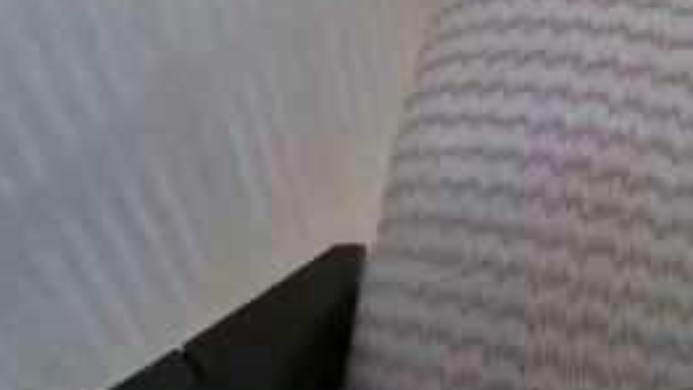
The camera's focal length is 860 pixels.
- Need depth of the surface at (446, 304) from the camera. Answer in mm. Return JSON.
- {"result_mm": 80}
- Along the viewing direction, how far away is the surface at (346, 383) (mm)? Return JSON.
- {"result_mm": 85}
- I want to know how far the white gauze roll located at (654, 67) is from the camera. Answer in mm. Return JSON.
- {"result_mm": 78}
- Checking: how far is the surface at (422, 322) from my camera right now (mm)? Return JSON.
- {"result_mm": 81}
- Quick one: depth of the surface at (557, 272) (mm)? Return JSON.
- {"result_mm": 77}
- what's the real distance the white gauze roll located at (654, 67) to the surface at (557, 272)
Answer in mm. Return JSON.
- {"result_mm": 22}
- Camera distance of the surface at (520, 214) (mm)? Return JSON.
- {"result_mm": 79}
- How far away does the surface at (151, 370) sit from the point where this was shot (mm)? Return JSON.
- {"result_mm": 77}
